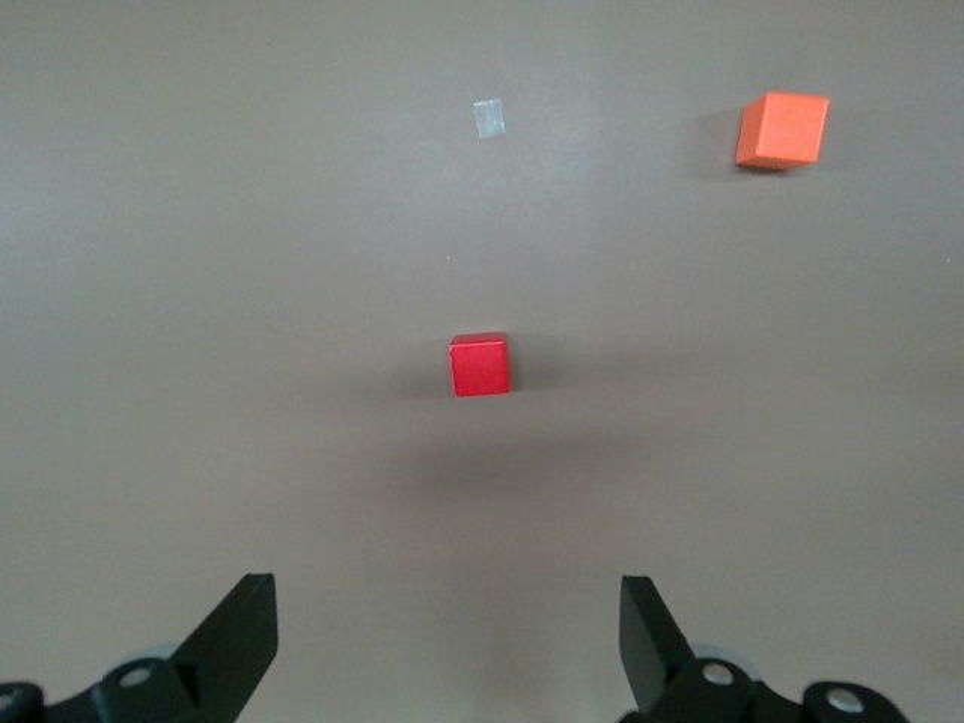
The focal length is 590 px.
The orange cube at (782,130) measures 6.4cm across.
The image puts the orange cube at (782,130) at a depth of 46.4cm.
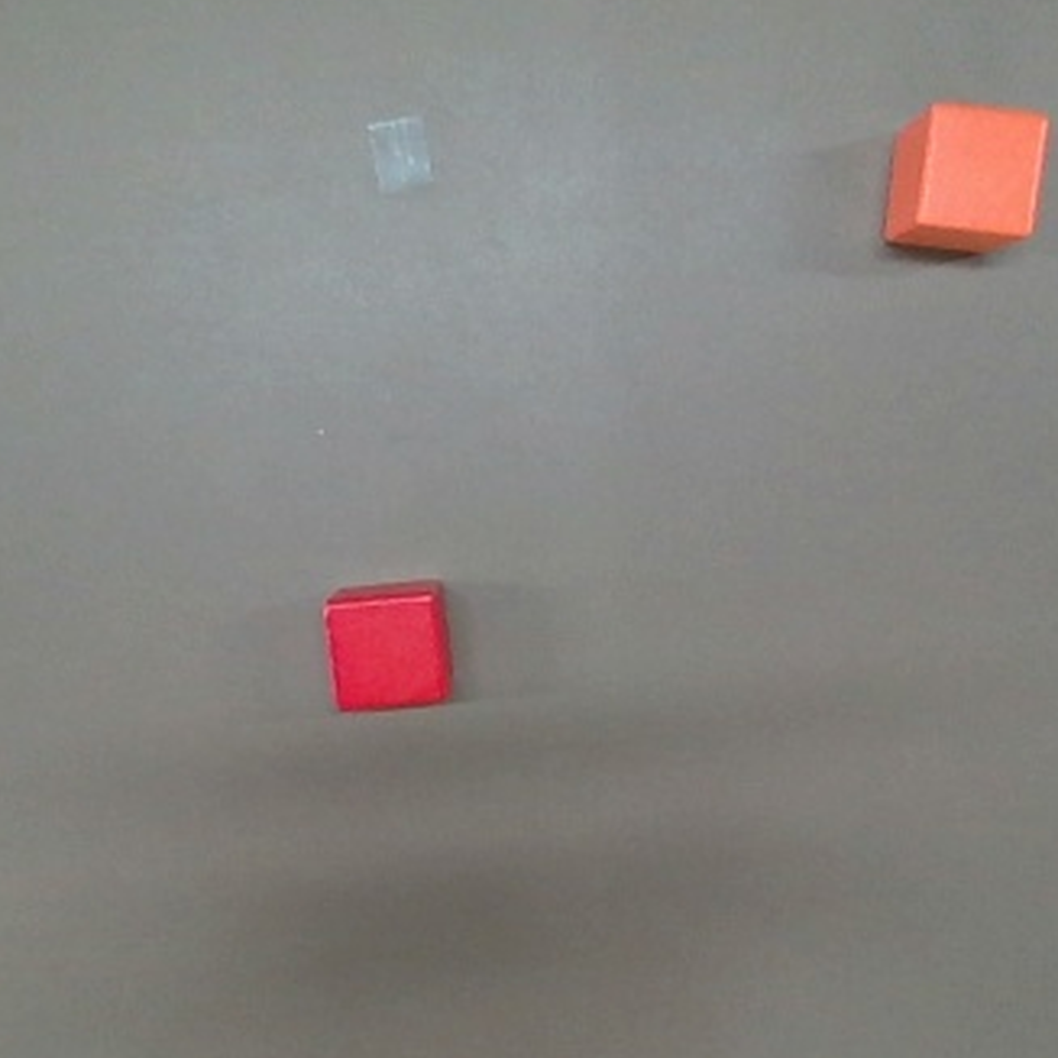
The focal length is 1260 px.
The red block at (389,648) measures 5.3cm across.
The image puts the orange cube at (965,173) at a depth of 51.7cm.
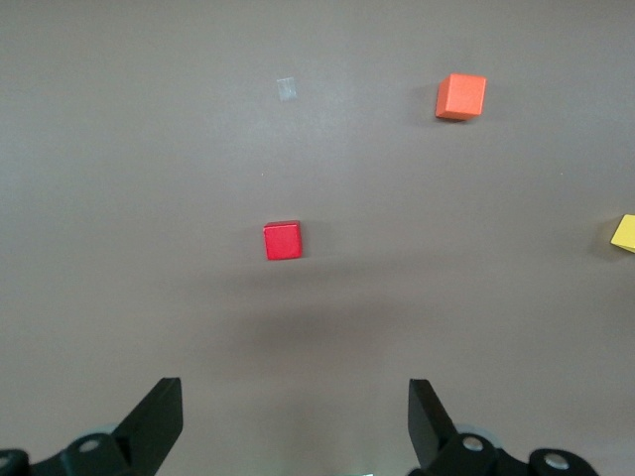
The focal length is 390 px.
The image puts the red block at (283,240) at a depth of 54.3cm.
